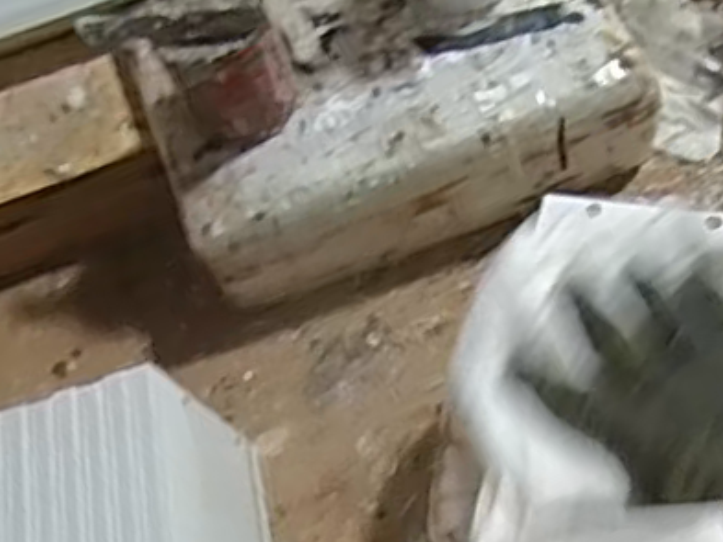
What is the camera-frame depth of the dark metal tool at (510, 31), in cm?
62.3
